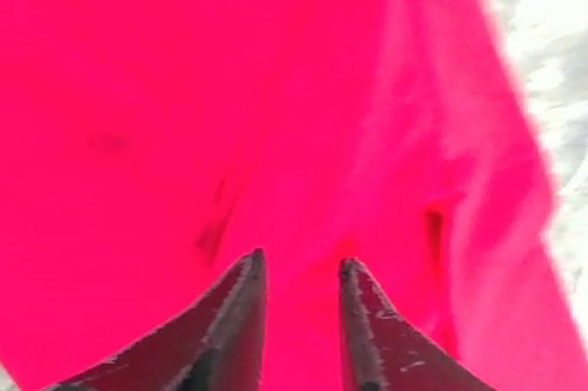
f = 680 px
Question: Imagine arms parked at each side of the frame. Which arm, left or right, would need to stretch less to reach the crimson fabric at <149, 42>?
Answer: Left

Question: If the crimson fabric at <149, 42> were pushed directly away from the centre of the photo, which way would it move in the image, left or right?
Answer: Left

